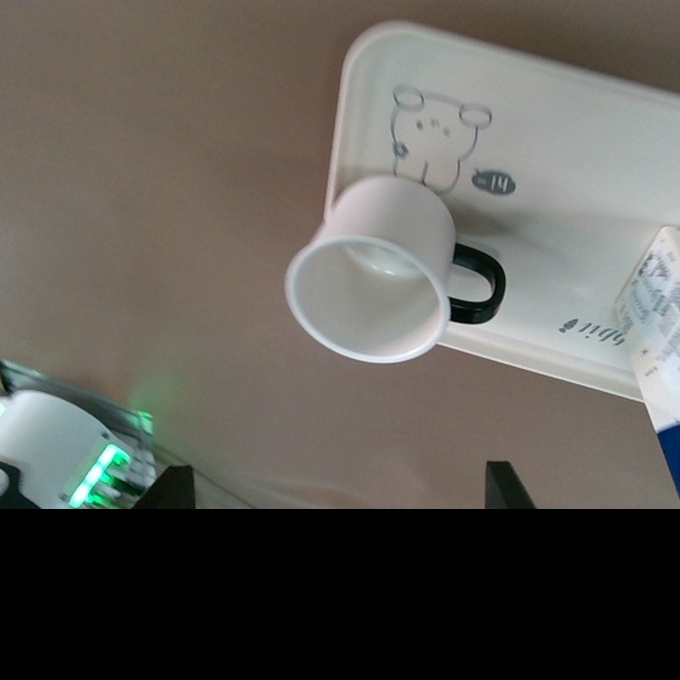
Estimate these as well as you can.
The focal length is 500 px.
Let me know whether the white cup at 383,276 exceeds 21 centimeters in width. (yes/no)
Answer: No.
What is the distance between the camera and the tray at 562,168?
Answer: 29.7 centimeters.
